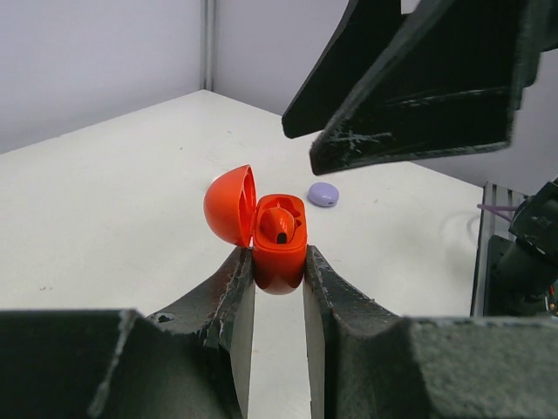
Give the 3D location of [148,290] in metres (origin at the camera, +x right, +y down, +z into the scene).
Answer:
(-0.142, 0.084, 0.371)

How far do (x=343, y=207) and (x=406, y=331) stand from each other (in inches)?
20.61

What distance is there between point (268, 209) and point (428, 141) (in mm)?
74

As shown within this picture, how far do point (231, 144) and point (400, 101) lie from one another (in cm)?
55.4

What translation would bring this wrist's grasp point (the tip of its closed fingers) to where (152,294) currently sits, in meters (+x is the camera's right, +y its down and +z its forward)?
(-0.137, 0.070, 0.217)

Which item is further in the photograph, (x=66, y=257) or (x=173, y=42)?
(x=173, y=42)

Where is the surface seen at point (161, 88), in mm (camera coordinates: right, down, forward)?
(-276, -292, 799)

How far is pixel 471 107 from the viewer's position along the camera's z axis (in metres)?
0.134

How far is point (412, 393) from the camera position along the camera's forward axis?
3.3 centimetres

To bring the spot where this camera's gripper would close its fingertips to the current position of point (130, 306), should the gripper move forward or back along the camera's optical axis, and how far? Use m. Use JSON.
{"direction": "forward", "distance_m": 0.202}

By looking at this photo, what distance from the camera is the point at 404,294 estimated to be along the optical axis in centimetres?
41.8

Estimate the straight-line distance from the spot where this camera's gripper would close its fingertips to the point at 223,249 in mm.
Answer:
298

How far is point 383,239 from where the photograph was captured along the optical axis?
49.8 cm

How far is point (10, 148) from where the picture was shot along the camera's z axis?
1.842 feet

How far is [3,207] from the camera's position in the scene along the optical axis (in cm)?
43.9

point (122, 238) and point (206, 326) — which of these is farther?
point (122, 238)

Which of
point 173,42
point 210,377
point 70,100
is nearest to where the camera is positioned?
point 210,377

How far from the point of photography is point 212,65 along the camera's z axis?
893 millimetres

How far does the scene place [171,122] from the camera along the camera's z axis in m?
0.707

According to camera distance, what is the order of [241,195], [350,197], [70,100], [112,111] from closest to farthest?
[241,195]
[350,197]
[70,100]
[112,111]

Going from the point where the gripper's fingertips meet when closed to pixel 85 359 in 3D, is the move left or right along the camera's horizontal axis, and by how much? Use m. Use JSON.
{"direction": "left", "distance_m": 0.018}

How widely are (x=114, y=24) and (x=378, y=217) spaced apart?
23.59 inches

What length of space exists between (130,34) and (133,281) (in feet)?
1.772

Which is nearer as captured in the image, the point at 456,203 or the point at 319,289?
the point at 319,289

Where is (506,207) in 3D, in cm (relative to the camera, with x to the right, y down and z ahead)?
(40.0, -1.0, 59.5)

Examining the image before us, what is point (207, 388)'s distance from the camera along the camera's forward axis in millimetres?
62

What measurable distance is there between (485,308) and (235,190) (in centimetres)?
41.5
